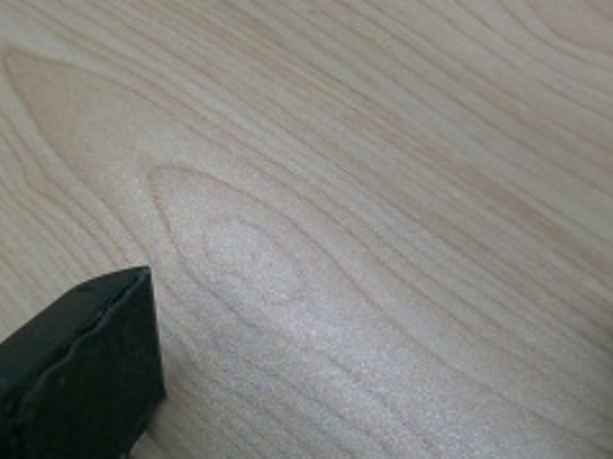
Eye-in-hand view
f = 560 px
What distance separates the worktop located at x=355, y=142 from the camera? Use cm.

12.9 cm

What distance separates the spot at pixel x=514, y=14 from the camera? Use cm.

14.5 cm

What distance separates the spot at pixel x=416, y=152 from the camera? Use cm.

12.5 cm

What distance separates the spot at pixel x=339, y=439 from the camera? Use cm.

9.7 cm

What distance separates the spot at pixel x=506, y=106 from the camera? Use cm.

13.0 cm

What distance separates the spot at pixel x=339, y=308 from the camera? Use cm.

10.9 cm

